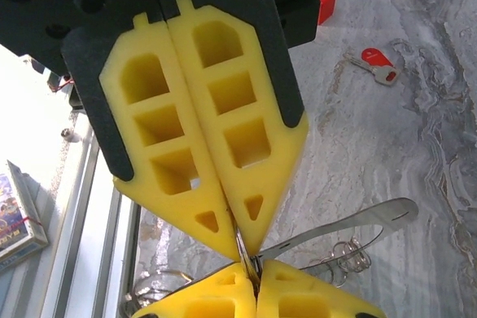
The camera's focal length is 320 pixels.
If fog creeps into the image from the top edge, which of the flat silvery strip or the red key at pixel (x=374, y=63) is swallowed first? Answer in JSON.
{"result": "the red key"}
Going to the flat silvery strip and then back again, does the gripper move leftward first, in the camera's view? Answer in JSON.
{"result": "no"}
